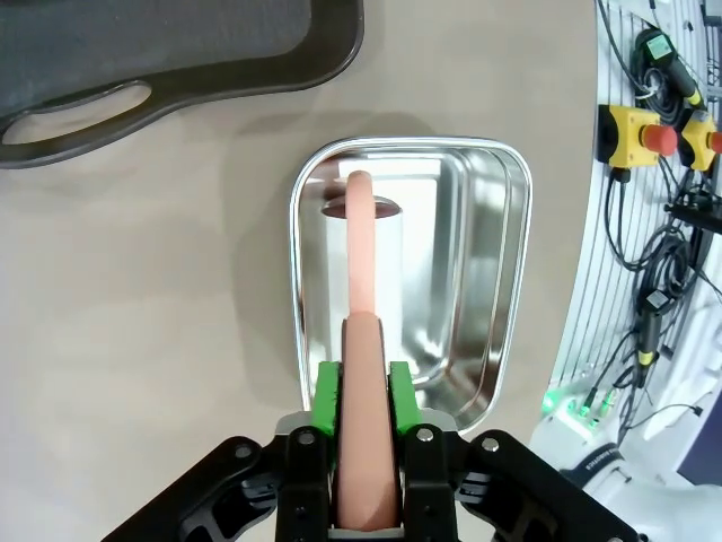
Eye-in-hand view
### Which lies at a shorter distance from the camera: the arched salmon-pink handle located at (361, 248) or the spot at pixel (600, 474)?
the arched salmon-pink handle located at (361, 248)

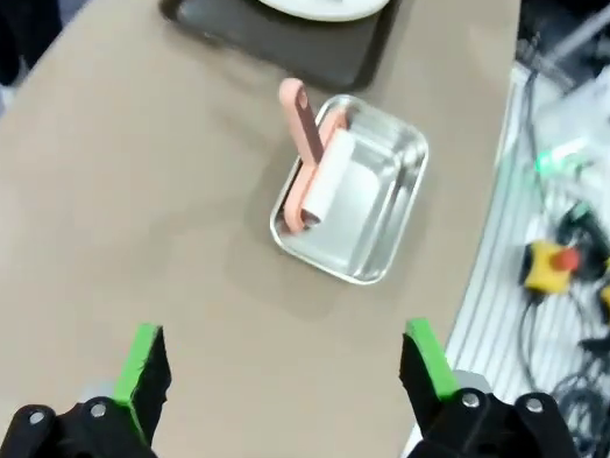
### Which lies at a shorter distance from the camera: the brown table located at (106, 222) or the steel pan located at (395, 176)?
the brown table

